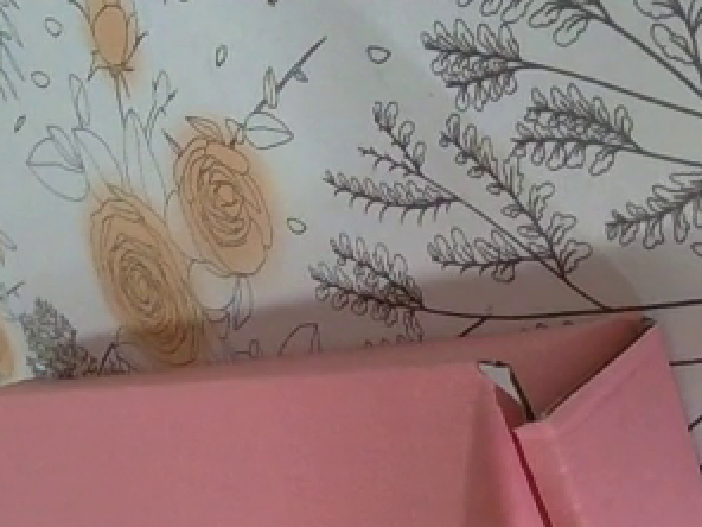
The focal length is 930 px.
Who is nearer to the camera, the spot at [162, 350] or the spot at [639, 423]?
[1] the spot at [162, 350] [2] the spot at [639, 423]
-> 2
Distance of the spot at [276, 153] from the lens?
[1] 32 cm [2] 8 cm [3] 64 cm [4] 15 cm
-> 4
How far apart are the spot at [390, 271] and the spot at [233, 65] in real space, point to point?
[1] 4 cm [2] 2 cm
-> 1
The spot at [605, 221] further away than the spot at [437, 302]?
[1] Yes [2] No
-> 2
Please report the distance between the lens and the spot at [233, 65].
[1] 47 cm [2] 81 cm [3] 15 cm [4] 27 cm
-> 3
